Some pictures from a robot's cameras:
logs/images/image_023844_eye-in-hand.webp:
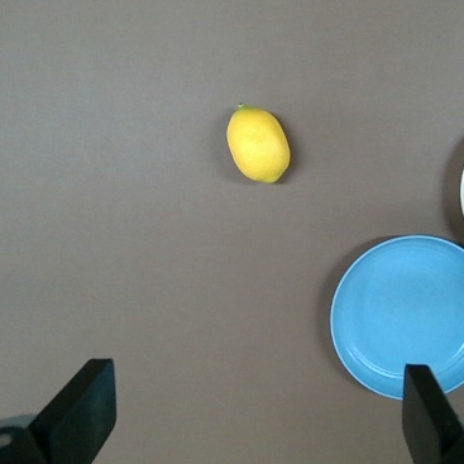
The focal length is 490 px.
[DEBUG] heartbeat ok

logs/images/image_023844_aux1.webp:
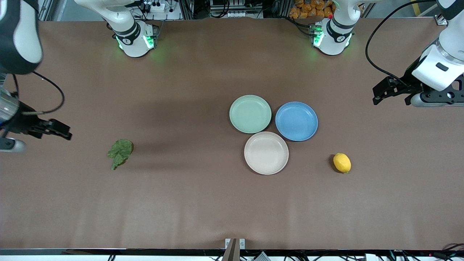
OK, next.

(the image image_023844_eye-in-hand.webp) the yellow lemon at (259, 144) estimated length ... 90 millimeters
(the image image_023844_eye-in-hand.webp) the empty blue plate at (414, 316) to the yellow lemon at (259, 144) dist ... 278 millimeters
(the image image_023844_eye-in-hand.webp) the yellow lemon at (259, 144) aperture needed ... 61 millimeters
